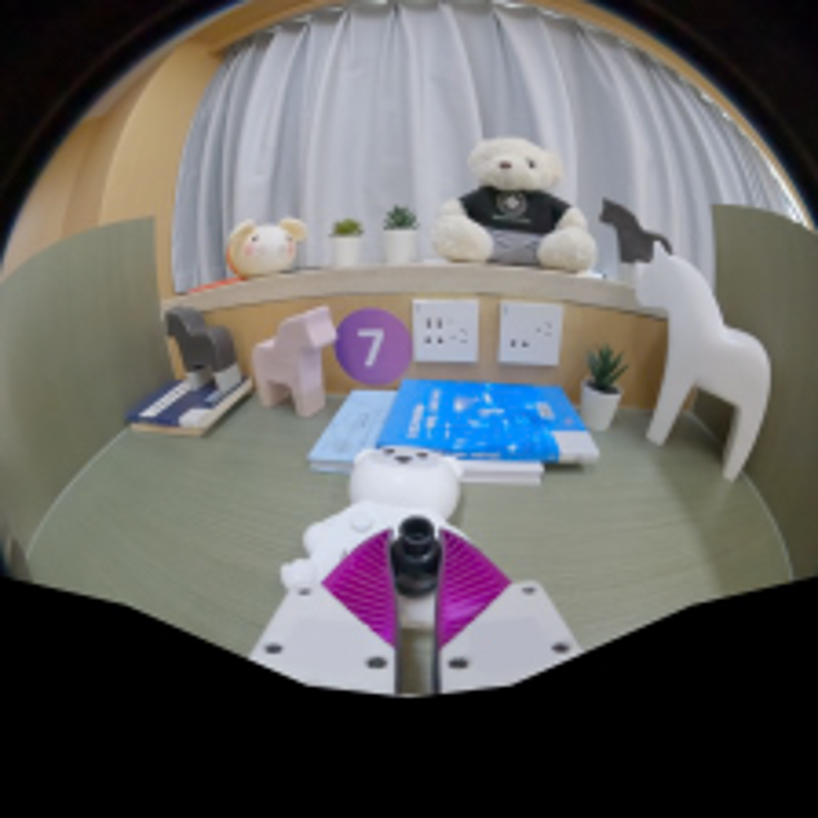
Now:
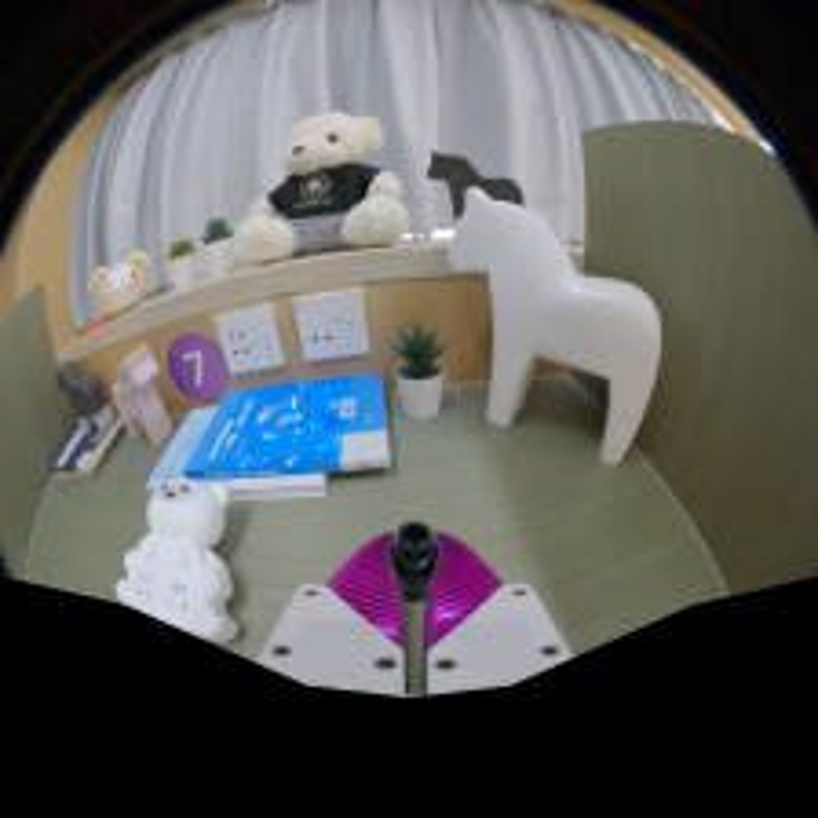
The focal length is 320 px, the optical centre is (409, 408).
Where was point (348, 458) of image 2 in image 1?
[566, 450]
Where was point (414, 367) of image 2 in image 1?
[597, 384]
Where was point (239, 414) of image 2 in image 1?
[428, 400]
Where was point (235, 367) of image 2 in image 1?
[422, 354]
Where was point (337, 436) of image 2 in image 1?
[547, 432]
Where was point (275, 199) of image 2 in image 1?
[469, 204]
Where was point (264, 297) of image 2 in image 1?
[471, 292]
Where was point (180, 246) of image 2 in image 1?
[347, 225]
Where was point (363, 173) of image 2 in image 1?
[553, 203]
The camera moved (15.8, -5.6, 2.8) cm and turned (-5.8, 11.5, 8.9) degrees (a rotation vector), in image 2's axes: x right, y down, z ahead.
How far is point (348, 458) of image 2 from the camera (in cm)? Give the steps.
Match in image 1: (566, 450)
Lens distortion: too large to triangulate
Depth by eye ~ 29.9 cm
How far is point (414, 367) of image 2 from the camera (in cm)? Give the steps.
Match in image 1: (597, 384)
Lens distortion: too large to triangulate
Depth by eye ~ 38.3 cm
